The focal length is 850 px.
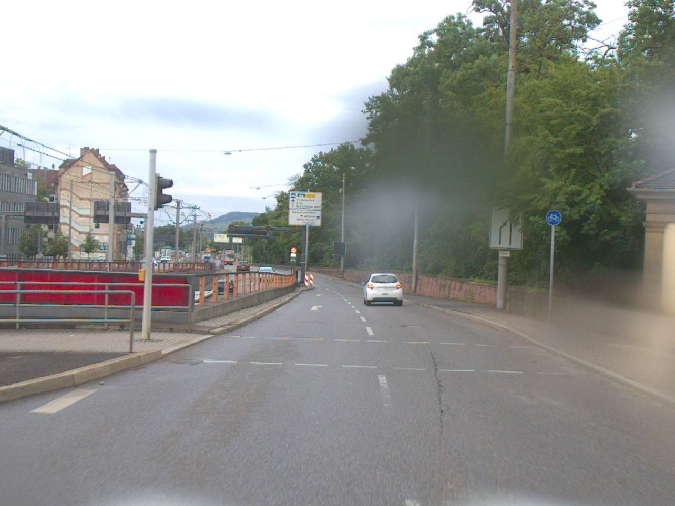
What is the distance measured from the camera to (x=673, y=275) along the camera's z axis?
2279 cm

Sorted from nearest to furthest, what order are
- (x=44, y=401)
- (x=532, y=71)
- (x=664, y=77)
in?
(x=44, y=401) → (x=664, y=77) → (x=532, y=71)

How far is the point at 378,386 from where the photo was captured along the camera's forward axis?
34.1ft

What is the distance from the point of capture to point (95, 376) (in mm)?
10215

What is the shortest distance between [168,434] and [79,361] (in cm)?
569

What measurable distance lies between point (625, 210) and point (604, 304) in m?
4.15

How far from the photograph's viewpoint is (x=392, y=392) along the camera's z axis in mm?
10008

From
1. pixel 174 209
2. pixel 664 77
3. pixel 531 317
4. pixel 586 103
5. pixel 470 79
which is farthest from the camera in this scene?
pixel 470 79

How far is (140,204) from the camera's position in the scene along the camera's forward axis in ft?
211

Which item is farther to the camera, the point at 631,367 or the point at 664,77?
the point at 664,77

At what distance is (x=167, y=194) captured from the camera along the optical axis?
1517 centimetres

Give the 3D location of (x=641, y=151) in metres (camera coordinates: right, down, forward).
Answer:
(9.93, -3.15, 27.59)

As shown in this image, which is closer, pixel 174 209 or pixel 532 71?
pixel 174 209

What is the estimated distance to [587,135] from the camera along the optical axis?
92.0 feet

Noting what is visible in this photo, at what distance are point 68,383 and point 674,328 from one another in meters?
17.8

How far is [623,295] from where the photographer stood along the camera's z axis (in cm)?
2760

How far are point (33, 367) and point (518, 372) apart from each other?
6.82 meters

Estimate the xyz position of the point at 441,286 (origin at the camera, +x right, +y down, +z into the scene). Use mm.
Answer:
(7677, 2316, 62279)

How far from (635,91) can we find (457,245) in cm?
2000

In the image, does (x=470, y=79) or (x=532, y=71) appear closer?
(x=532, y=71)

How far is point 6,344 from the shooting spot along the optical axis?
50.7 ft

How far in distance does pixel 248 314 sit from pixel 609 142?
13646 millimetres

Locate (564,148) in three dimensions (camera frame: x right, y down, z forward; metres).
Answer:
(7.68, -3.38, 28.60)
